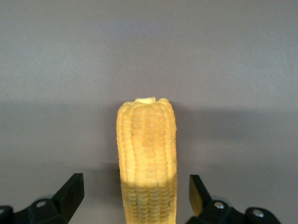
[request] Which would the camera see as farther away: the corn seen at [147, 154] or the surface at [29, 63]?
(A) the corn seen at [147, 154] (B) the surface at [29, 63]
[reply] (B) the surface at [29, 63]
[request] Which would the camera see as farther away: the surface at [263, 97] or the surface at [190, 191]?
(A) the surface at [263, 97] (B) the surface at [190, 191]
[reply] (A) the surface at [263, 97]
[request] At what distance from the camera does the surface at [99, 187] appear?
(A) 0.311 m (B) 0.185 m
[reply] (B) 0.185 m
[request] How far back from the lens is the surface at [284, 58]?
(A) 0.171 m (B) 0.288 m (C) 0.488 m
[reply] (A) 0.171 m
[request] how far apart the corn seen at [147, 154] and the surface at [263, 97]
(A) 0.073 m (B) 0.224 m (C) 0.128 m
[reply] (C) 0.128 m
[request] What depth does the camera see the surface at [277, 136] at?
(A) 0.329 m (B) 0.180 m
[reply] (B) 0.180 m
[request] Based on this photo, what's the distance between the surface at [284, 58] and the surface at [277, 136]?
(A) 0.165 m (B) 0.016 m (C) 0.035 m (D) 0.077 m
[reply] (D) 0.077 m
